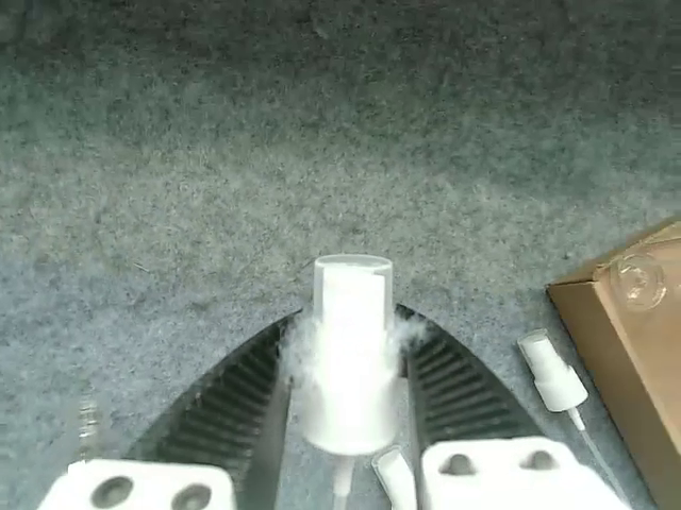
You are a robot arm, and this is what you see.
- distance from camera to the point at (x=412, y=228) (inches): 10.6
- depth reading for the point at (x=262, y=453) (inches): 3.4
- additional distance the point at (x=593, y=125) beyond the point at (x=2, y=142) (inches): 2.9
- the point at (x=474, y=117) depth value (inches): 11.3
